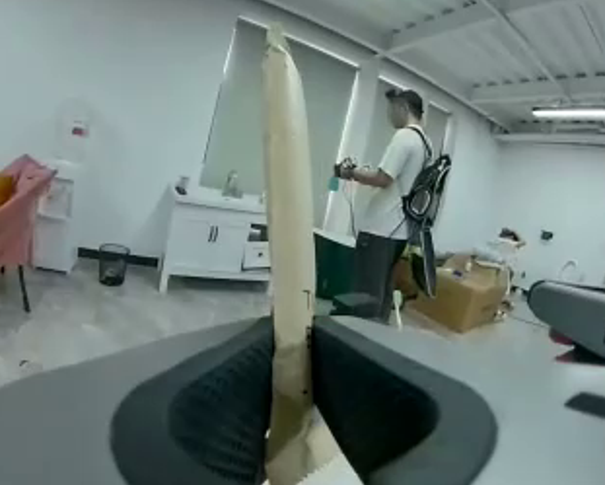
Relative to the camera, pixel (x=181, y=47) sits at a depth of 2.1 meters.
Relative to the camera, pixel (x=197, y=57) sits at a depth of 2.2 meters.
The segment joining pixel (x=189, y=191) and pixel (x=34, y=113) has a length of 1.5 meters.
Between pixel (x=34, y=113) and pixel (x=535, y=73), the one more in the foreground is pixel (x=34, y=113).
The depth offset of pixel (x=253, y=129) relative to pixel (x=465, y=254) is -0.5 meters.
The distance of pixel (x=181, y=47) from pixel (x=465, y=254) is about 3.6 meters.
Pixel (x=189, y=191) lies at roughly 2.4 meters from the camera.
